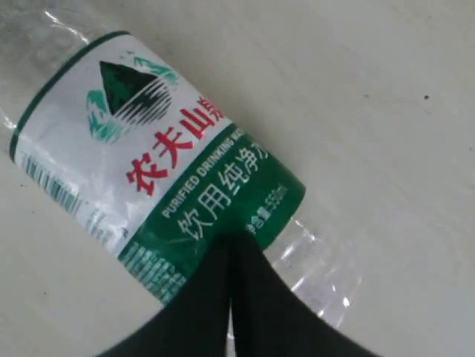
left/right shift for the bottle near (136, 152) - Left by 3 centimeters
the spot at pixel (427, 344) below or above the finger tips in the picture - Below
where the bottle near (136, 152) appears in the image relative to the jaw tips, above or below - Above
